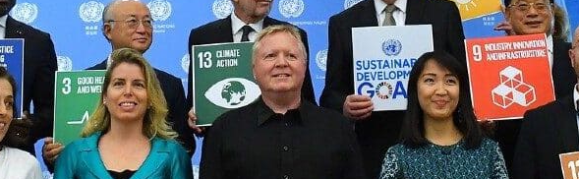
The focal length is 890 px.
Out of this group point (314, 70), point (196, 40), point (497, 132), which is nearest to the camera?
point (497, 132)

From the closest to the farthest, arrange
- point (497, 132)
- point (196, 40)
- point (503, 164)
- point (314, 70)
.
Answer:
point (503, 164)
point (497, 132)
point (196, 40)
point (314, 70)

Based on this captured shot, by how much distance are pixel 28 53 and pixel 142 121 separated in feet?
3.37

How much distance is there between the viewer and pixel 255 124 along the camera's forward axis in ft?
9.91

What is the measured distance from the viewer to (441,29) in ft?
12.0

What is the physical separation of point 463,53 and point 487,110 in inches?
18.4

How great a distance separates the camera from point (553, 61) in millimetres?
3815

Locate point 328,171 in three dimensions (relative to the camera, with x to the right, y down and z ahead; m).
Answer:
(0.13, 0.27, 2.93)

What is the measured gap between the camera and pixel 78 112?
11.4 ft

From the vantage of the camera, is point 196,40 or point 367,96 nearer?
point 367,96

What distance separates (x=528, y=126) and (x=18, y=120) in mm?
1920

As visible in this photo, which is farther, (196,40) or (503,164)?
(196,40)

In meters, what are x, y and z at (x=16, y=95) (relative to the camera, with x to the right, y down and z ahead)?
(-1.05, 0.03, 3.43)

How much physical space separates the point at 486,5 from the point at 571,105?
1932 millimetres

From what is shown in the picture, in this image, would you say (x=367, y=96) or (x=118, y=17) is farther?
(x=118, y=17)

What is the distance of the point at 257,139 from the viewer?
2980mm

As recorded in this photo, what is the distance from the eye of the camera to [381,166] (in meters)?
3.11

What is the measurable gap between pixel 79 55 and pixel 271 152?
4765 mm

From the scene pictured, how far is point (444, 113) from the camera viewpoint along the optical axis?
303cm

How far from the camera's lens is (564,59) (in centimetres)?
382

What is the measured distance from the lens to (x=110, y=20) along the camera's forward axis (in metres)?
4.26

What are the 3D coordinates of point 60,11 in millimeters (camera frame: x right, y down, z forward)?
(-1928, -657, 7495)

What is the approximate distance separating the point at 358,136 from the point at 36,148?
4207mm
